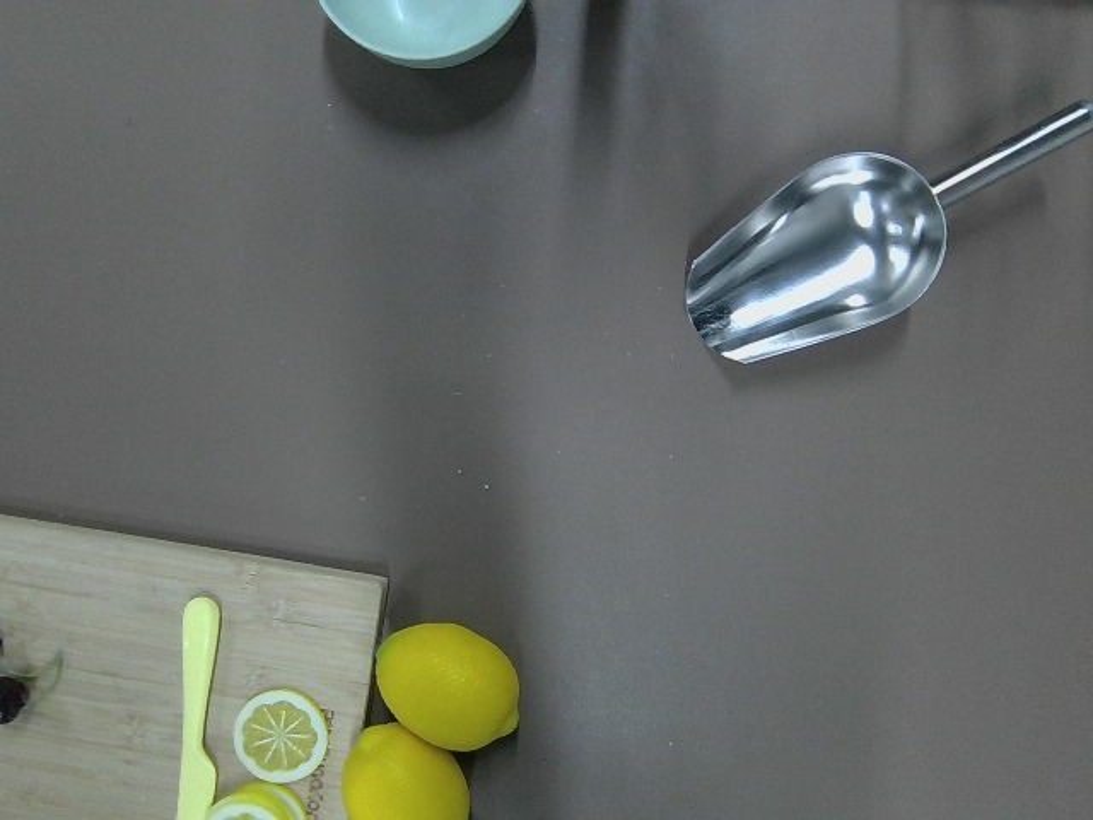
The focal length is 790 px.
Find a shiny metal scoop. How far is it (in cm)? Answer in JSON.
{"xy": [841, 251], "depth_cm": 46.7}
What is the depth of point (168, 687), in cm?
49.5
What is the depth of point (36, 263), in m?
0.51
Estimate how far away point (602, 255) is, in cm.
49.8
